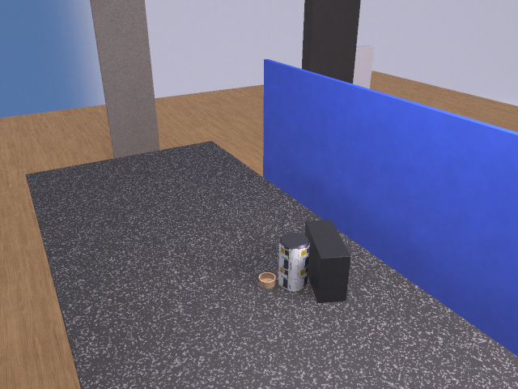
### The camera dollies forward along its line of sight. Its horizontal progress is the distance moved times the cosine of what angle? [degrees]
26°

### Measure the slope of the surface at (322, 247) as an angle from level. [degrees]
1°

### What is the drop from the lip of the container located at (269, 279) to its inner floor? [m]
0.015 m

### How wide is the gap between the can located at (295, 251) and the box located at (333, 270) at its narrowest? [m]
0.008 m

